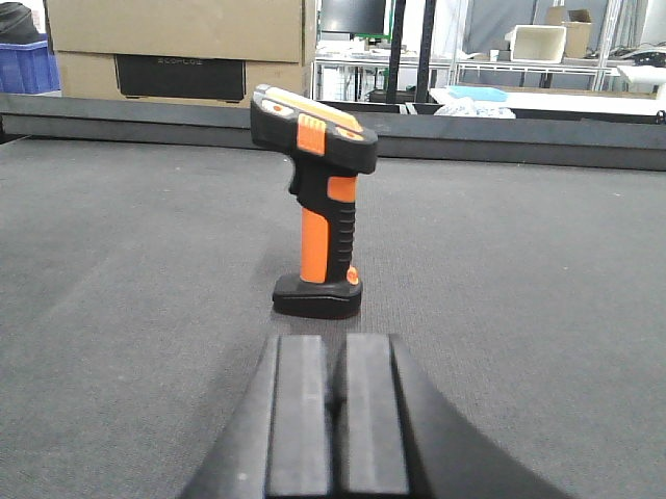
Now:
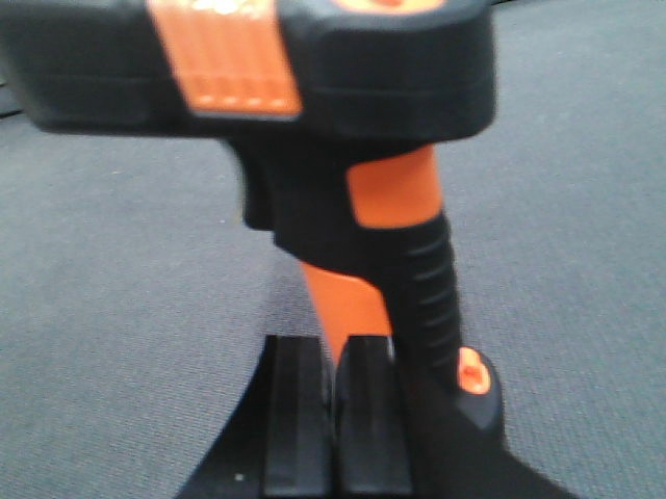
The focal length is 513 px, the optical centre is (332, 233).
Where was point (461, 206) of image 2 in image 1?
[390, 241]
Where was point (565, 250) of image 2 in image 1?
[432, 264]
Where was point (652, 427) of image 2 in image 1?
[437, 316]
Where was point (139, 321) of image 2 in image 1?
[209, 253]
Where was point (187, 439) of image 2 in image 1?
[236, 293]
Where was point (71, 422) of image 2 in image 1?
[176, 280]
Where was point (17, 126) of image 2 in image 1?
[109, 148]
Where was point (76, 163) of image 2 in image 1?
[160, 178]
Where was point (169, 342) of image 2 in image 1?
[226, 263]
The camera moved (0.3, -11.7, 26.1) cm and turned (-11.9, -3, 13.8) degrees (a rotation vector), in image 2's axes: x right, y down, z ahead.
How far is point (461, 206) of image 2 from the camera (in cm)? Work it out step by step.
In image 1: (390, 241)
Lens distortion: small
Without the rotation = (390, 241) rotated by (11.9, 3, -13.8) degrees = (406, 116)
Parallax in y = 116 - 206 = -90 px
Pixels from centre = 116 - 233 = -117 px
Depth = (focal length × move down - pixels from centre × move ahead) / parallax = (513 × (-11.7) - (-117) × 26.1) / (-90) = (-6002.1 - (-3053.7)) / (-90) = -2948.4 / (-90) = 32.8 cm
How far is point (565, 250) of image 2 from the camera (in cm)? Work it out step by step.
In image 1: (432, 264)
Lens distortion: small
Without the rotation = (432, 264) rotated by (11.9, 3, -13.8) degrees = (453, 129)
Parallax in y = 129 - 250 = -121 px
Pixels from centre = 129 - 233 = -104 px
Depth = (focal length × move down - pixels from centre × move ahead) / parallax = (513 × (-11.7) - (-104) × 26.1) / (-121) = (-6002.1 - (-2714.4)) / (-121) = -3287.7 / (-121) = 27.2 cm
